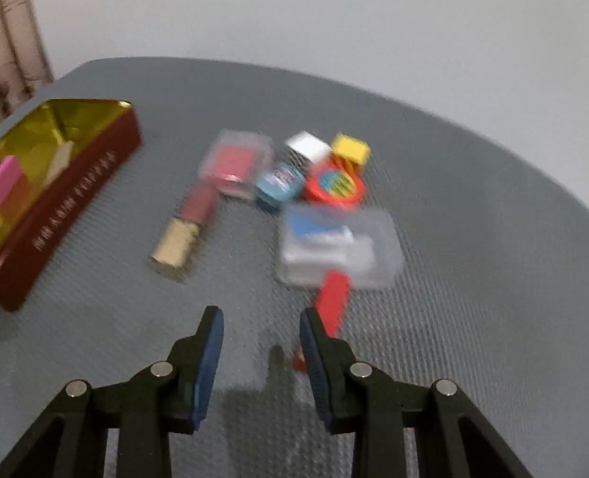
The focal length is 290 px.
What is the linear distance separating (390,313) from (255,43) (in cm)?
44.1

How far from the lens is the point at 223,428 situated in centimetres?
15.9

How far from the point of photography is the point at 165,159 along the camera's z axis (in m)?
0.28

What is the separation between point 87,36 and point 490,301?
880 millimetres

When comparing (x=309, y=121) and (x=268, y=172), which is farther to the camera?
(x=309, y=121)

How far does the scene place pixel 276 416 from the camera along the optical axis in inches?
6.60

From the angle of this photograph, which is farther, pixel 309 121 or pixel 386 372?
pixel 309 121

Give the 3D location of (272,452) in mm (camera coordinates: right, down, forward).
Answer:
(-11, 139, 153)

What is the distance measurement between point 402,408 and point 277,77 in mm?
463

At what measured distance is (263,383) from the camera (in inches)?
7.05

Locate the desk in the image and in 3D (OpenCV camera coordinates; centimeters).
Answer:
[478,194], at (22.8, -5.3, 30.6)

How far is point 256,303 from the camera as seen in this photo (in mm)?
210

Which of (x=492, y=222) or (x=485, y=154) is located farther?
(x=485, y=154)

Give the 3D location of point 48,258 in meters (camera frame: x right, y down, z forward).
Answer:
(-0.225, 0.019, 0.198)

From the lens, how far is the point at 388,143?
33.6 centimetres

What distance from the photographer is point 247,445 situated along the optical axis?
15.4cm

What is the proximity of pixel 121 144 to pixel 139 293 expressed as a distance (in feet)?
0.55

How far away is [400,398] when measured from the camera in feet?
0.23
